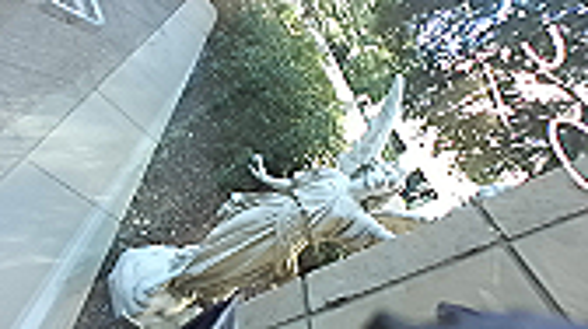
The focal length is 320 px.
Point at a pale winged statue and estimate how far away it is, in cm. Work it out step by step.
Position in the image: (166, 278)
Edges: (116, 311), (382, 164)
Apparent size = √((382 - 116)² + (311 - 164)²) = 304 px
True size ≈ 119.4 cm
Depth = focal length · true size / apparent size = 320 · 119.4 / 304 = 125.7 cm
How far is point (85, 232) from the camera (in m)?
1.373
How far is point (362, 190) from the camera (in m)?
1.235
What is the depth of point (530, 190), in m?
0.564
